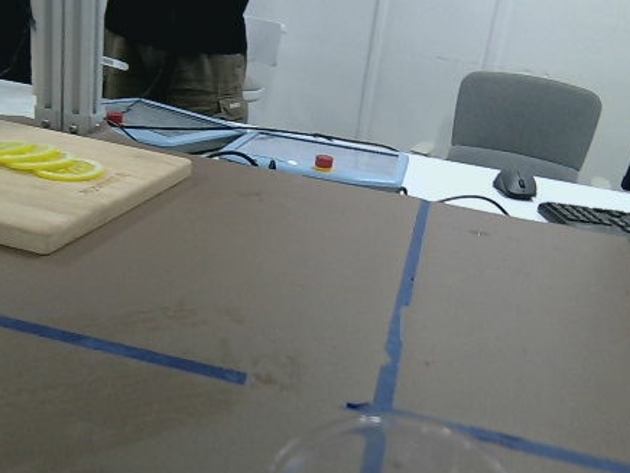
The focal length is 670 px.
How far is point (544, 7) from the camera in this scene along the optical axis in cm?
236.4

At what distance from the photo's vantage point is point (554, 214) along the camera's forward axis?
1.053 m

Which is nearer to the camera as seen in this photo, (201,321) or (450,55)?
(201,321)

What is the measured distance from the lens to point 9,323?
1.202ft

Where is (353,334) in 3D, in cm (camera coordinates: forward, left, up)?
(40.9, -2.4, -6.0)

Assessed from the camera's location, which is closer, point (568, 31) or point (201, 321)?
point (201, 321)

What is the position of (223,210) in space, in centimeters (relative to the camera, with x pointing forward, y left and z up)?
(58.5, 8.0, 2.3)

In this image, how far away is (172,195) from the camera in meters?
0.603

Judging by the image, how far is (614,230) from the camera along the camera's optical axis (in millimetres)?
997

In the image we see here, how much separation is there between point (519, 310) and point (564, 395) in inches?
4.19

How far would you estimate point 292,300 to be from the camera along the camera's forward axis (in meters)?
0.440

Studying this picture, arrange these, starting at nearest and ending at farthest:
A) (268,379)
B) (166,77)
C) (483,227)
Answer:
(268,379), (483,227), (166,77)

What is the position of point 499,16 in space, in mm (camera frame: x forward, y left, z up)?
(2399, -665, 794)

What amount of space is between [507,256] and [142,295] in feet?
1.051

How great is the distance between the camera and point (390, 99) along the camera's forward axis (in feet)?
8.434

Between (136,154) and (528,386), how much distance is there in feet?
1.415

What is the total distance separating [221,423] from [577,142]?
197.9cm

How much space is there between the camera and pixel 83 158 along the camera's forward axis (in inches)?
24.13

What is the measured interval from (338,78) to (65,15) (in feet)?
6.426

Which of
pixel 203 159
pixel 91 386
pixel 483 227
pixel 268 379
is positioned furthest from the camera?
pixel 203 159

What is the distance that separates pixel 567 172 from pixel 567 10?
686mm

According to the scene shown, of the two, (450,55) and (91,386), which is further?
(450,55)

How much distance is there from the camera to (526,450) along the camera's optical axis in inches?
12.74
